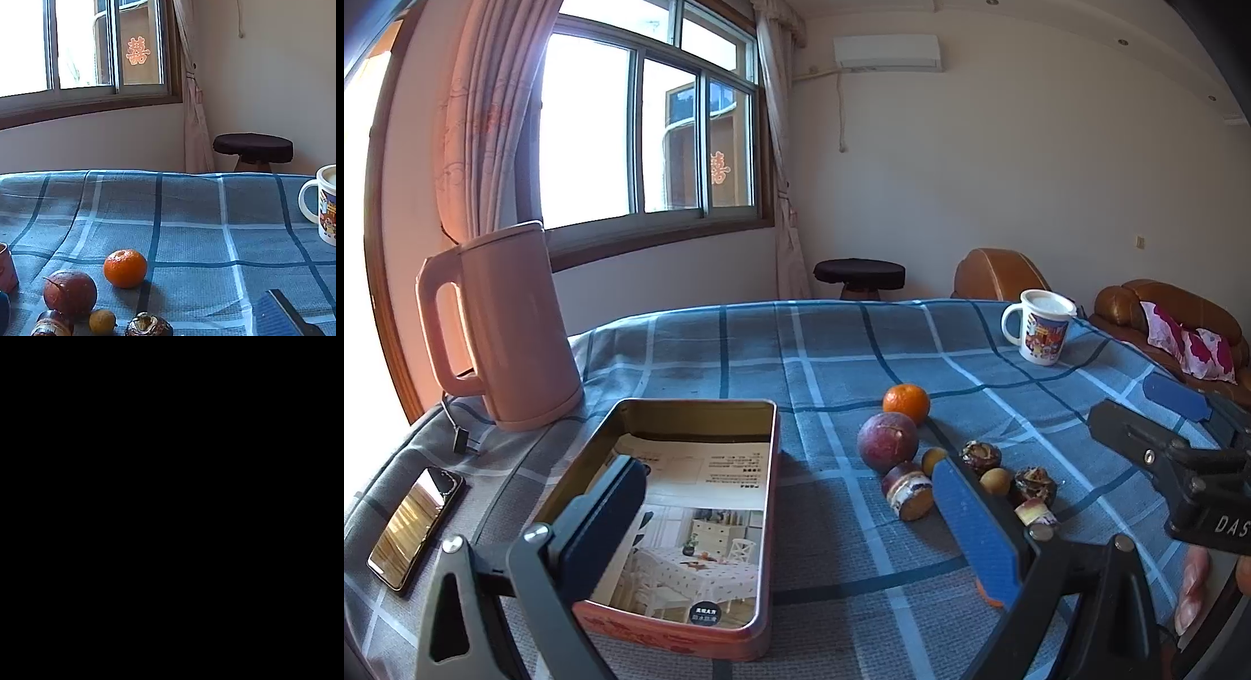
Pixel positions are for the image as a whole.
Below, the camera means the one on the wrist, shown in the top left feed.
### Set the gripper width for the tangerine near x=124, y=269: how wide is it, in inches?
1.9 inches.

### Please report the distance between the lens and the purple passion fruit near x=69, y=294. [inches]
10.2 inches.

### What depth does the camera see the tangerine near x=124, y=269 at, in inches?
12.3 inches.

